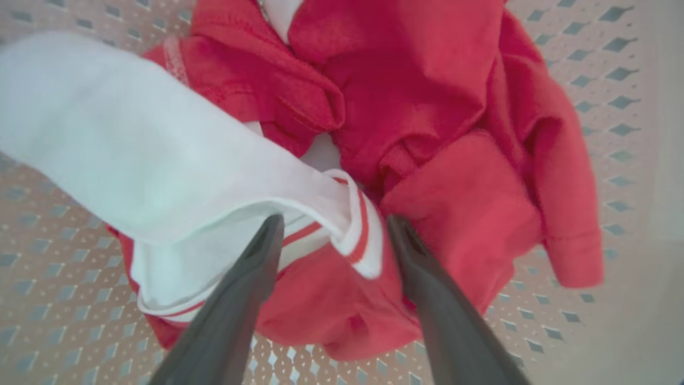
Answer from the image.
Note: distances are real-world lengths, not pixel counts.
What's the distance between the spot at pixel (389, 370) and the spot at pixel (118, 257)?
Around 183 millimetres
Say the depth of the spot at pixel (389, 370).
Around 149 millimetres
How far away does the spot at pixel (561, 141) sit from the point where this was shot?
Around 86 millimetres
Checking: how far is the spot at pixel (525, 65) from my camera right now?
Around 93 millimetres
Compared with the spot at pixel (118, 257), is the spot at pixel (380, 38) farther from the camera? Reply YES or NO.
NO
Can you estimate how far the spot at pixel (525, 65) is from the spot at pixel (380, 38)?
Around 54 millimetres
